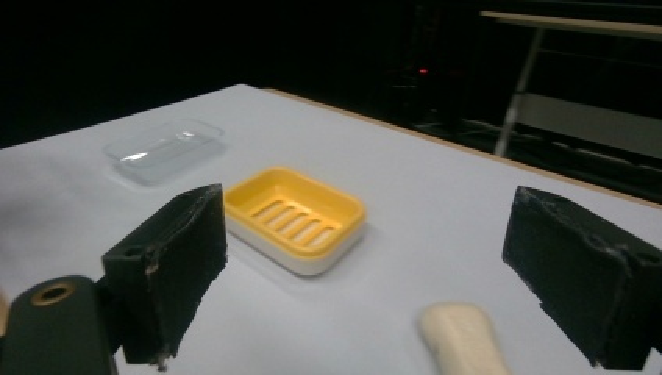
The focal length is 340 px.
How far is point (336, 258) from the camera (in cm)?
30.0
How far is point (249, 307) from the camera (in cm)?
26.9
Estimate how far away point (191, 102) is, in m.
0.654
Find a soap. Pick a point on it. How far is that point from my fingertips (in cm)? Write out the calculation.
Where the fingertips would meet: at (357, 207), depth ≈ 11.2 cm
Soap: at (466, 341), depth ≈ 21.6 cm
Forward = object depth - fingertip depth = 21.6 - 11.2 = 10.4 cm
Right of the fingertips ≈ 7.8 cm
Down from the fingertips ≈ 9.2 cm
Total distance = √(forward² + right² + down²) = √(10.4² + 7.8² + 9.2²) = 15.9 cm
